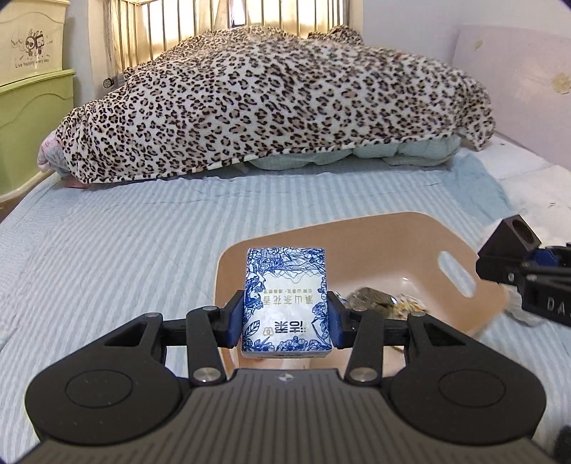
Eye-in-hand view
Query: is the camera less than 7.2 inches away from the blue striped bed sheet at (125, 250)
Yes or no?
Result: No
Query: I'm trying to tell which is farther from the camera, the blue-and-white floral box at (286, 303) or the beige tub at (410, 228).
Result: The beige tub
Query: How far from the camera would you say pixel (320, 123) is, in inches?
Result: 25.0 inches
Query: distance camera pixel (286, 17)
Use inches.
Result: 55.6 inches
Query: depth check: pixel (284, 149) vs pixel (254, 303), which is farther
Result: Pixel (284, 149)
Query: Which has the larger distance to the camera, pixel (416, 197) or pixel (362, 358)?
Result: Pixel (416, 197)
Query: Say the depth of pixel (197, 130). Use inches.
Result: 24.5 inches
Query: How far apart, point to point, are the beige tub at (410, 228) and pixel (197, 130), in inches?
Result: 21.8 inches
